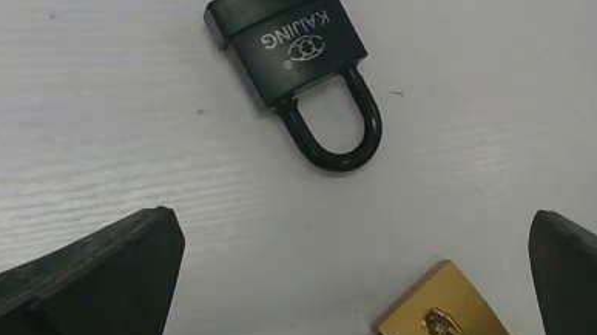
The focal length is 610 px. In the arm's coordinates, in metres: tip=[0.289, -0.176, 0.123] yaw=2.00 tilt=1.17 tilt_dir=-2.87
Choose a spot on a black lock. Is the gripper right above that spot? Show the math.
Black lock: pixel (287, 47)
Where the gripper would land: (268, 253)
Gap right in the image ≈ -0.001 m
Gap up in the image ≈ 0.081 m
Image right, in the arm's axes = (cos(yaw), sin(yaw)) = (cos(2.00), sin(2.00)) = (-0.416, 0.909)
Image up, in the arm's axes = (-sin(yaw), cos(yaw)) = (-0.909, -0.416)
Move = gap right × image right + gap up × image up = -0.001 × (-0.416, 0.909) + 0.081 × (-0.909, -0.416) = (-0.073, -0.035) m
New position = tip + move = (0.289, -0.176) + (-0.073, -0.035) = (0.216, -0.211) m
Distance to move = √((-0.073)² + (-0.035)²) = 0.081 m
Lined up (within 0.02 m)? 0.081 ≥ 0.02, so no
